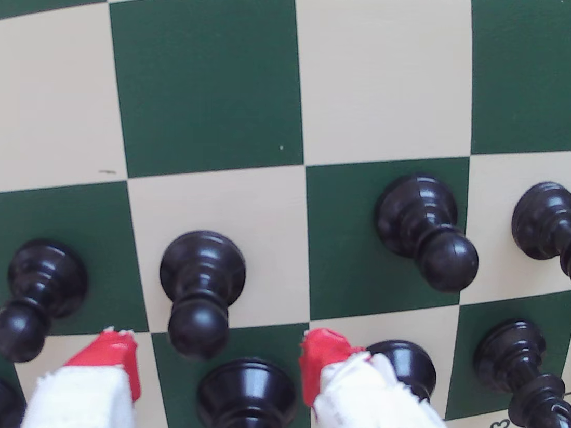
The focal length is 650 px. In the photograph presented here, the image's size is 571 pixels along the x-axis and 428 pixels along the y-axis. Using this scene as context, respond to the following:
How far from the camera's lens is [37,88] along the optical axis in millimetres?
123

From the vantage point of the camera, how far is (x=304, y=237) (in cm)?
14.1

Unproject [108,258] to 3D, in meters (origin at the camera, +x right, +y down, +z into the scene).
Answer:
(-0.039, 0.010, 0.139)

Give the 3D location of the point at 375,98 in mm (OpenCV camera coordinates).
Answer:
(19, -24, 131)

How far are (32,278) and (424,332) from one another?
93 mm

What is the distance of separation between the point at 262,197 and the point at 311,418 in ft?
0.201

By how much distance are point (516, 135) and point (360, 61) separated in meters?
0.041

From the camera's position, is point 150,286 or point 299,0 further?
point 150,286

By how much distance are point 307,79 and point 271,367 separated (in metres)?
0.067

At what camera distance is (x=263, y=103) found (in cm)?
12.9

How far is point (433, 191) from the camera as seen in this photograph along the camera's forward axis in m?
0.134

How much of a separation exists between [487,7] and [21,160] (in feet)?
0.349

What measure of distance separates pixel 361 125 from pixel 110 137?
2.06 inches

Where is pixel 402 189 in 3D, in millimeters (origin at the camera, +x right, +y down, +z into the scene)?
(25, -5, 134)

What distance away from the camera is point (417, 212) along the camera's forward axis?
0.132 meters

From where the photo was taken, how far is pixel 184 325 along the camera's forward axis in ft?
0.376

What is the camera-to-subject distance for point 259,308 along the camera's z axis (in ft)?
0.481

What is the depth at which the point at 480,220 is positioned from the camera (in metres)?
0.144

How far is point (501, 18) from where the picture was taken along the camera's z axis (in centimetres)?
12.6
